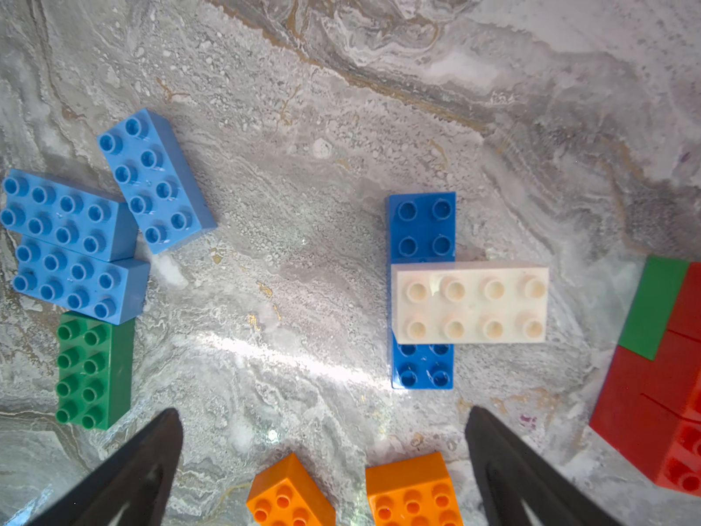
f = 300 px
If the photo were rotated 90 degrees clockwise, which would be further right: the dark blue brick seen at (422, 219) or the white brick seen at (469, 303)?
the dark blue brick
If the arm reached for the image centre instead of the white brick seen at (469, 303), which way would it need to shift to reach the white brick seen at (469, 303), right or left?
right
